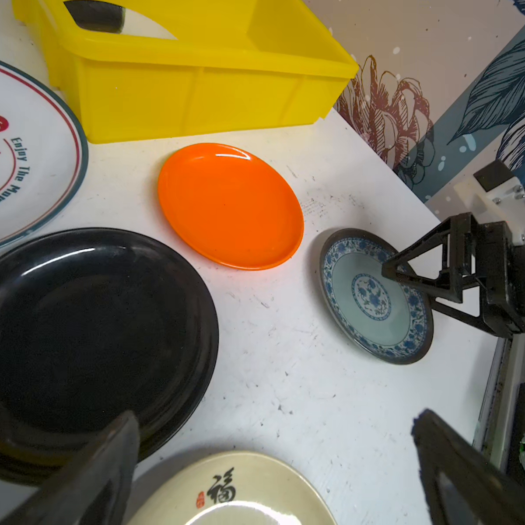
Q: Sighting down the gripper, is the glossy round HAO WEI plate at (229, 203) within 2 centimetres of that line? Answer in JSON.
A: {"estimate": false}
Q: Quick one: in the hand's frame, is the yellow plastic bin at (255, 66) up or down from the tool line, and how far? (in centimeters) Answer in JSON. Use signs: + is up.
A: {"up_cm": 11.4}
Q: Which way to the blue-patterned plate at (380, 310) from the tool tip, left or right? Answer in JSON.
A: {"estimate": "right"}
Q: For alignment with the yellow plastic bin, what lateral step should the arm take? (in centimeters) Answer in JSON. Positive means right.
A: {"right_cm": -1.6}
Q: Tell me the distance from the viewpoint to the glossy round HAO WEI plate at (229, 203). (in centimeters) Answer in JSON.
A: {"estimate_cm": 31.2}
